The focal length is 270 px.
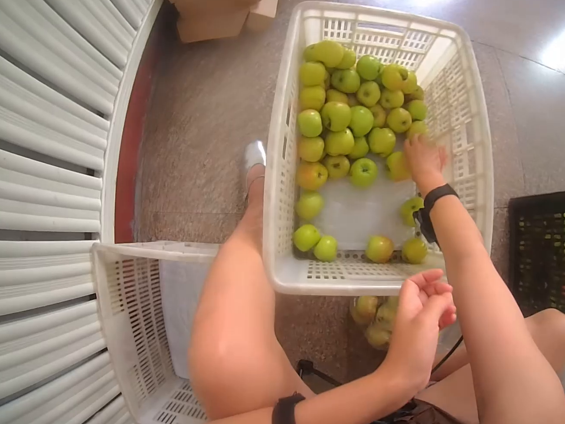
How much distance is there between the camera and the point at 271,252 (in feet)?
1.280

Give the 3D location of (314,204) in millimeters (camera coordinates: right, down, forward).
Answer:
(74, -17, 610)

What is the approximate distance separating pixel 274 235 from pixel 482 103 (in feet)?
1.431

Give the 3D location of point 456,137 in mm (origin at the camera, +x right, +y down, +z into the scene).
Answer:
(361, -152, 454)

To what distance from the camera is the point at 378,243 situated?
58.0 cm

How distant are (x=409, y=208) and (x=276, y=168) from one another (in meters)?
0.376

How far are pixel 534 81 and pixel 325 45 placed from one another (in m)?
0.912

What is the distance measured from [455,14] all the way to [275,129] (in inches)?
35.66

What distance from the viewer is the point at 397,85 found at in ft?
1.690

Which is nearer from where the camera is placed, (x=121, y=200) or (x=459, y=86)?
(x=459, y=86)

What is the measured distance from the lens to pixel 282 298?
2.118 feet

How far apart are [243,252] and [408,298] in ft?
0.762

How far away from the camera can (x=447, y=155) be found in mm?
482

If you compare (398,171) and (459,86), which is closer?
(459,86)

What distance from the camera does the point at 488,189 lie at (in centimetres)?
34.8

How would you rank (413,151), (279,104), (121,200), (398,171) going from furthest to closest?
(121,200), (398,171), (413,151), (279,104)

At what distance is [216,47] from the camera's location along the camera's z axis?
708 mm

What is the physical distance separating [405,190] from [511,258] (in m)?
0.442

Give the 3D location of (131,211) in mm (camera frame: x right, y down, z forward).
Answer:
(-456, 7, 704)

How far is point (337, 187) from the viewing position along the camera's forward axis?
608 mm

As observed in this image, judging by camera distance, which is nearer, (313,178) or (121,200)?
(313,178)

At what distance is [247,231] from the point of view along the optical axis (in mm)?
450

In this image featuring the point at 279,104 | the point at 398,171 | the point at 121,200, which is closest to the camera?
the point at 279,104
